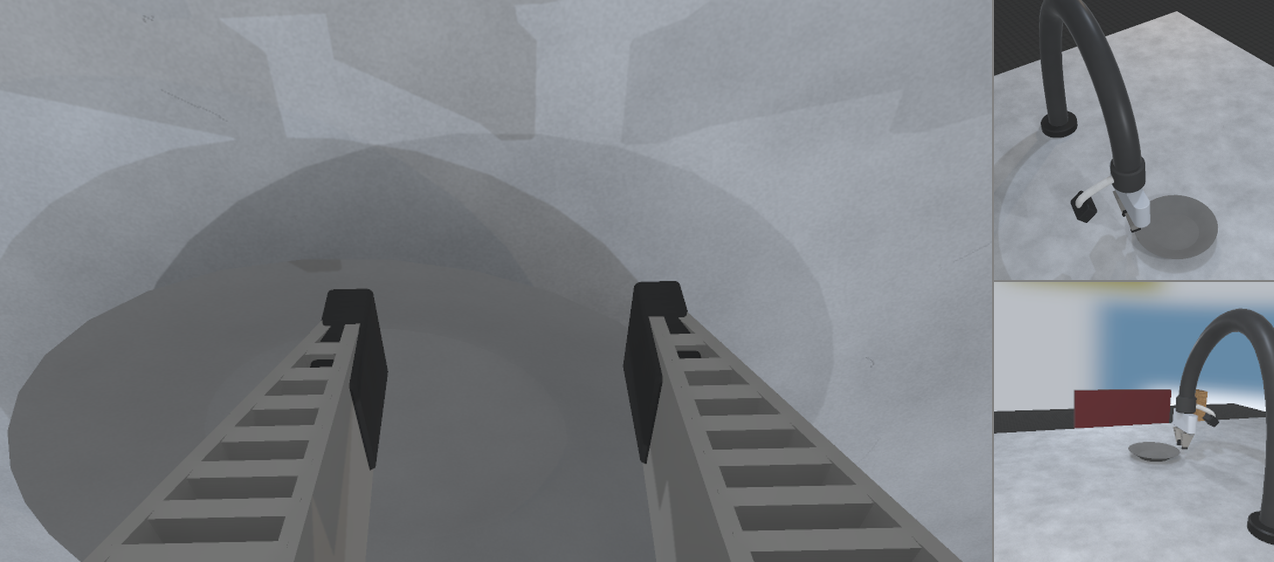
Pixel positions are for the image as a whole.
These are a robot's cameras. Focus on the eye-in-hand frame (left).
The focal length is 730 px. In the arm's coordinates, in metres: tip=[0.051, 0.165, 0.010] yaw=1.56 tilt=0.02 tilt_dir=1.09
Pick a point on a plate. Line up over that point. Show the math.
Plate: pixel (457, 422)
Going straight down, the gripper lands at: (496, 180)
Offset right in the image ≈ -0.011 m
Offset up in the image ≈ -0.069 m
Image right, in the arm's axes = (cos(yaw), sin(yaw)) = (cos(1.56), sin(1.56)) = (0.011, 1.000)
Image up, in the arm's axes = (-sin(yaw), cos(yaw)) = (-1.000, 0.011)
Move = offset right × image right + offset up × image up = -0.011 × (0.011, 1.000) + (-0.069) × (-1.000, 0.011) = (0.069, -0.012) m
New position = tip + move = (0.051, 0.165) + (0.069, -0.012) = (0.120, 0.153) m
Distance to move = √(0.069² + (-0.012)²) = 0.070 m
Lined up before moving (within 0.02 m)? 0.070 ≥ 0.02, so no
